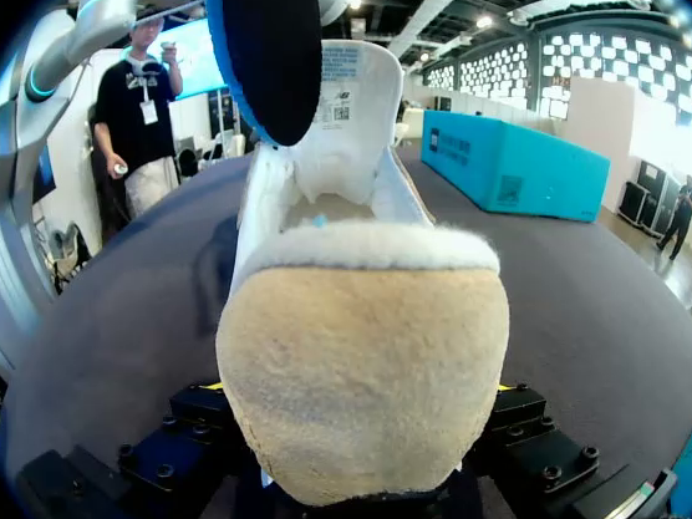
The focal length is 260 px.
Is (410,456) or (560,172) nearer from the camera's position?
(410,456)

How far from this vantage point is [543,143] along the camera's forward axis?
0.921ft

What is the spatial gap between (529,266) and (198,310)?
12.70 inches

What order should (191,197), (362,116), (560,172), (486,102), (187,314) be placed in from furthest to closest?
(486,102) → (191,197) → (560,172) → (187,314) → (362,116)

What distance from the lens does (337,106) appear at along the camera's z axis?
0.14 meters

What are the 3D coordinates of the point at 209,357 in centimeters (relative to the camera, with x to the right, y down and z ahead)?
(-9.4, 6.5, 15.2)

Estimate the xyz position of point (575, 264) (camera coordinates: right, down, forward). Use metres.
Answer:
(0.283, 0.000, 0.232)

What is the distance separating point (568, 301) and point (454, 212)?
0.20m

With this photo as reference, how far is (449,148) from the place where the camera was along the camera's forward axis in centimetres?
44.9

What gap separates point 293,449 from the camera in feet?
0.16

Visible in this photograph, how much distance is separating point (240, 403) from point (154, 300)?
22.0 cm

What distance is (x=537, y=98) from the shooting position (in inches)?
159.86

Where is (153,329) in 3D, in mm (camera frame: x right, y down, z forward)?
(-163, 55, 171)

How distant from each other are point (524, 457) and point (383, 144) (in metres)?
0.17

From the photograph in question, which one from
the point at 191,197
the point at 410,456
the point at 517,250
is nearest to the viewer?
the point at 410,456

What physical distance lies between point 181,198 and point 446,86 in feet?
23.72

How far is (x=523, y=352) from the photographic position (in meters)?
0.14

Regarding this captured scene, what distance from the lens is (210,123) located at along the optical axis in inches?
146.63

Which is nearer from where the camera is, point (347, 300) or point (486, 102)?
point (347, 300)

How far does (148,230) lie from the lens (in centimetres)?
34.8

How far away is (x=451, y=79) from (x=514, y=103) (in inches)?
69.85

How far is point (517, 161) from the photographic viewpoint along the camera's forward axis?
30.0 cm

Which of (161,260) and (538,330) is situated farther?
(161,260)
